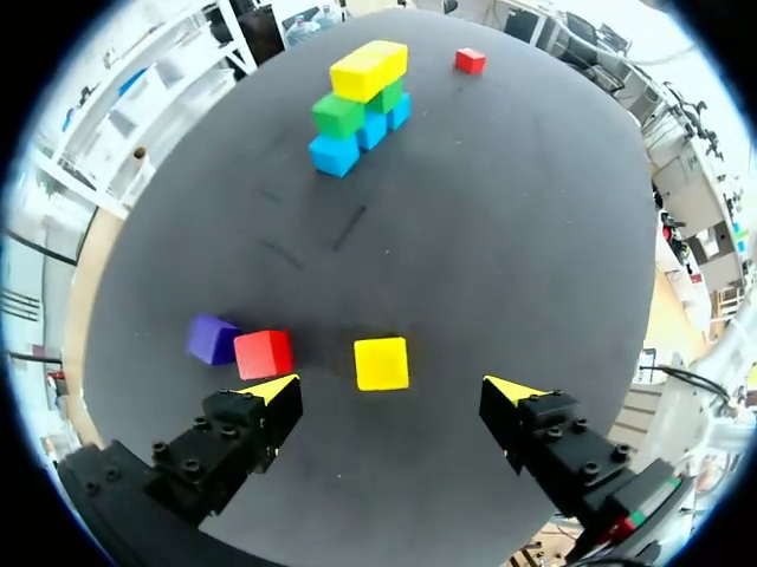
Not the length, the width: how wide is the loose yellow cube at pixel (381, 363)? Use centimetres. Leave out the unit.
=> 3.0
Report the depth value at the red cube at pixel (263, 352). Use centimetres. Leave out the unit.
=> 14.2
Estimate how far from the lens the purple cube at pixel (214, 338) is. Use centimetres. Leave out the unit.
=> 14.3
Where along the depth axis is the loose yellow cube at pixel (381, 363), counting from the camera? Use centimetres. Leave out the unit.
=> 14.0
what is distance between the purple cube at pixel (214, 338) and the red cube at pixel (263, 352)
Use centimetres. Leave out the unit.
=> 4.3
